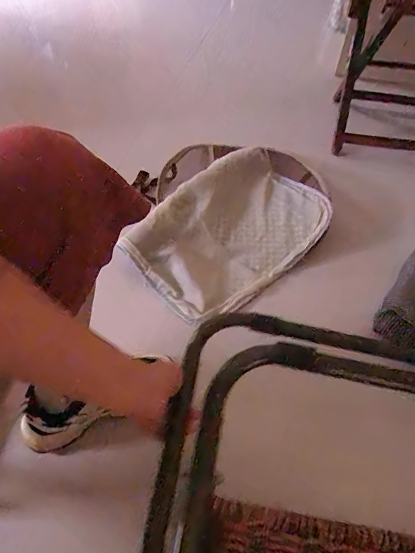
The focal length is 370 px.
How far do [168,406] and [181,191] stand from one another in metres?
0.464

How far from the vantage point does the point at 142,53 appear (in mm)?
770

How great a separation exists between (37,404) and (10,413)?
101mm

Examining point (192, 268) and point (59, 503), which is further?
point (192, 268)

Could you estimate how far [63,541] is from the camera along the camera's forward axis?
54.2cm

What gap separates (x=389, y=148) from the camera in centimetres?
96.8

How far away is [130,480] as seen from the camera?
56.9cm

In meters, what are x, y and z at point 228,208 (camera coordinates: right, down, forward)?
(0.048, -0.156, 0.860)

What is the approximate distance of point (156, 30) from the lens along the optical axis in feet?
2.252

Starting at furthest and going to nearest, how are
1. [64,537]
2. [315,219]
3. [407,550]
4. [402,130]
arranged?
1. [402,130]
2. [315,219]
3. [64,537]
4. [407,550]

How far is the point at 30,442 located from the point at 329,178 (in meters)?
0.926

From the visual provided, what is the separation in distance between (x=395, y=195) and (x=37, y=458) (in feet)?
3.369

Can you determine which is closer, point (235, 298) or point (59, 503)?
point (59, 503)

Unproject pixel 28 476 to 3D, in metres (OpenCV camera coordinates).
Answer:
(-0.275, 0.308, 0.575)

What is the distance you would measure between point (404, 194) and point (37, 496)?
106.6 cm

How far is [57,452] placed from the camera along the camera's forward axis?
23.02 inches

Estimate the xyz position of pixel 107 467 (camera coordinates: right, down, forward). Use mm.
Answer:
(-156, 297, 581)

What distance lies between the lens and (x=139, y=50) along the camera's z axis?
0.788 m

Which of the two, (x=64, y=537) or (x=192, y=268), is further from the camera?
(x=192, y=268)

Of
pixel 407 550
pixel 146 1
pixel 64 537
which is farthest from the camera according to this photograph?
pixel 146 1

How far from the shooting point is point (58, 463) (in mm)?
584

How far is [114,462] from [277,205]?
62.7 centimetres

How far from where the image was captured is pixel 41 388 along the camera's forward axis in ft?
1.753
